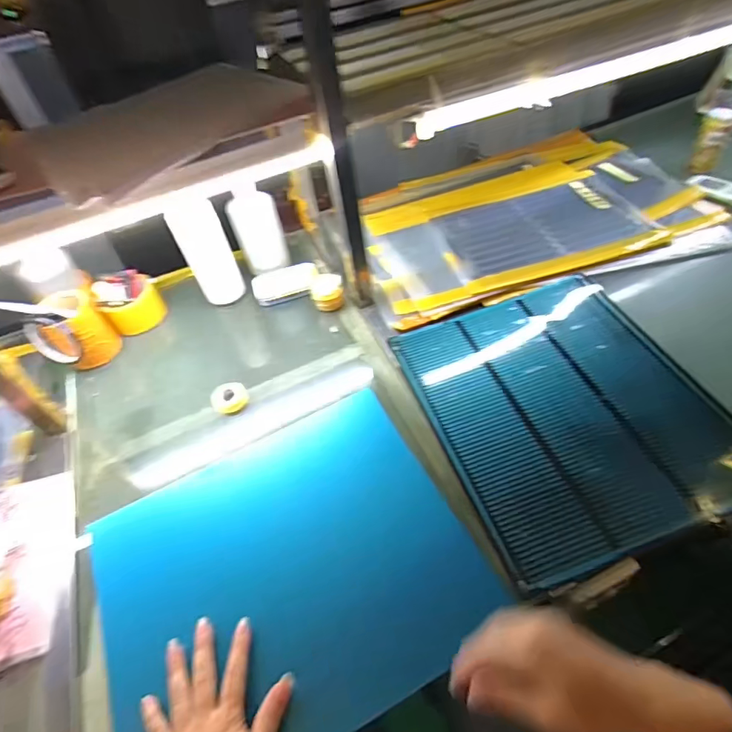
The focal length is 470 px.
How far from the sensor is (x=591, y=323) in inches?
27.71

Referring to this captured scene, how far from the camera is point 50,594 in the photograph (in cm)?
52.9

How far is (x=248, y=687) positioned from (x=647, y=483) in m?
0.493

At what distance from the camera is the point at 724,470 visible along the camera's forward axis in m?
0.568

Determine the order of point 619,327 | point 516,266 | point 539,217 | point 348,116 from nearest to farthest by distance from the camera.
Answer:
1. point 348,116
2. point 619,327
3. point 516,266
4. point 539,217

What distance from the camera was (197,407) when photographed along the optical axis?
2.330ft

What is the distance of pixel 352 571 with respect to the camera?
1.742ft

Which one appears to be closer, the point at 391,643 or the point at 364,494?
the point at 391,643

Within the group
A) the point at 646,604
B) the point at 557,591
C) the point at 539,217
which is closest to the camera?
the point at 557,591

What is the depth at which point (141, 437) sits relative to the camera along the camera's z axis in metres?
0.666

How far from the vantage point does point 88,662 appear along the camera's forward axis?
48.6cm

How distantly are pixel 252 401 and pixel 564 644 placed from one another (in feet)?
1.609

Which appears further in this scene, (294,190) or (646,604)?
(646,604)

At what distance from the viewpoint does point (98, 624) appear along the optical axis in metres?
0.510

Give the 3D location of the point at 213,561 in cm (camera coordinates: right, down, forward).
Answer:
(-17.8, 22.9, 54.3)

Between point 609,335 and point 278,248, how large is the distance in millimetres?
562

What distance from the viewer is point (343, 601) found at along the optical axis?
51.5 cm

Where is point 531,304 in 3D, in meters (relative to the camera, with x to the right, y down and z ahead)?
(0.263, -0.097, 0.740)

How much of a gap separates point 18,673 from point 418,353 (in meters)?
0.598

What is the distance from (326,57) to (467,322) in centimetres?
40.4

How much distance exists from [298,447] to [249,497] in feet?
0.289

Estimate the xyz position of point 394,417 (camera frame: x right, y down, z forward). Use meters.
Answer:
(0.040, 0.072, 0.647)
